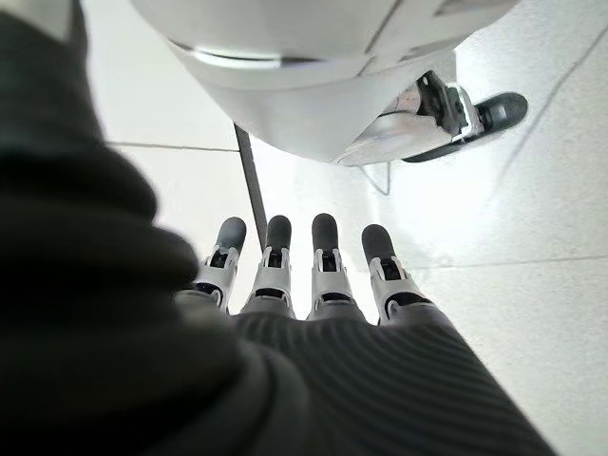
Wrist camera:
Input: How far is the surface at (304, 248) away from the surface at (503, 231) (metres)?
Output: Looks like 0.356 meters.
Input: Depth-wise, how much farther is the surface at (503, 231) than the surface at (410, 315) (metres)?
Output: by 0.396 meters
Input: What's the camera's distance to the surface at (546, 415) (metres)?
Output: Maybe 0.499 meters.
